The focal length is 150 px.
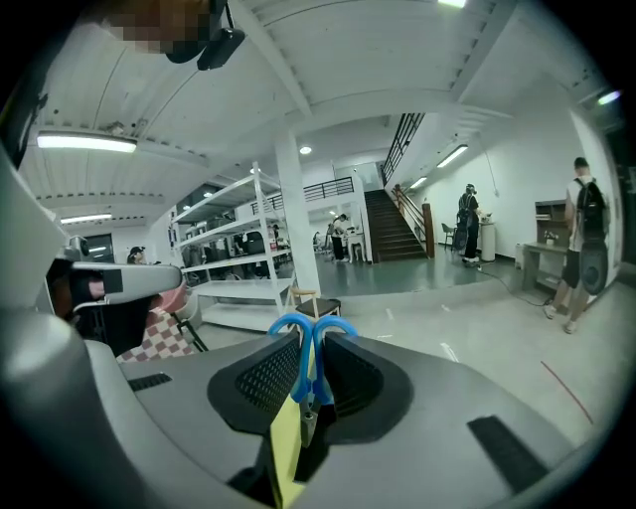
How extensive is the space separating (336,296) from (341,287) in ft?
0.937

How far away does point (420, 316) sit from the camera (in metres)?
1.469

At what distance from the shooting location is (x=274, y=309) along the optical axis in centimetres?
206.6

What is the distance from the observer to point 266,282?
78.14 inches

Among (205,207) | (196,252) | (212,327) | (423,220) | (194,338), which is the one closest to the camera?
(194,338)

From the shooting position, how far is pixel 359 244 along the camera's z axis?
3731mm

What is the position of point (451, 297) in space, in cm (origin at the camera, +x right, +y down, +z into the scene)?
(166.6, 50.6, 143.7)

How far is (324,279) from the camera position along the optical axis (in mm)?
2671

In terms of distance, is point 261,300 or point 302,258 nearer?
point 302,258

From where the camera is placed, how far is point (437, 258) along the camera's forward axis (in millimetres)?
2640

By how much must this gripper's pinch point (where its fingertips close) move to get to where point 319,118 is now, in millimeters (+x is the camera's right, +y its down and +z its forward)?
(47, -1742, 1344)

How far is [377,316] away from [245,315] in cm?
178.7

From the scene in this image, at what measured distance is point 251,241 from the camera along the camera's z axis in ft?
8.097

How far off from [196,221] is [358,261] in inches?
138.80

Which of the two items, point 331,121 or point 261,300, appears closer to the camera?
point 331,121

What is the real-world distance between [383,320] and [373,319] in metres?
0.117

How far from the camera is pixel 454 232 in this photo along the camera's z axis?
2906 mm

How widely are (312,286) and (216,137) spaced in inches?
99.05

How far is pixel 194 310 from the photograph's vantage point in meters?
1.183

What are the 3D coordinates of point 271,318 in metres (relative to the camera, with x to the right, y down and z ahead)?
(-0.578, 0.808, 1.827)

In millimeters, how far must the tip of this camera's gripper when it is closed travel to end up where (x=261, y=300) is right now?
2604

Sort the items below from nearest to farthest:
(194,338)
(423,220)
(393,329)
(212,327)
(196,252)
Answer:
(194,338) < (393,329) < (212,327) < (423,220) < (196,252)

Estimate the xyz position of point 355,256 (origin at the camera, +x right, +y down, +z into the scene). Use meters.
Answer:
(1.039, 0.010, 3.911)

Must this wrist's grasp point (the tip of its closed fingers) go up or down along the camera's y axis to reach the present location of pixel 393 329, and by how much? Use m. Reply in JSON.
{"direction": "down", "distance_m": 0.720}

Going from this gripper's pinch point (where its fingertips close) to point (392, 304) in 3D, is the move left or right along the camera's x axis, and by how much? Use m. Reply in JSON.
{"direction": "right", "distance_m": 0.929}

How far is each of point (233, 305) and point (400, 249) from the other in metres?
3.740

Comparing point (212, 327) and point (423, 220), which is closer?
point (212, 327)
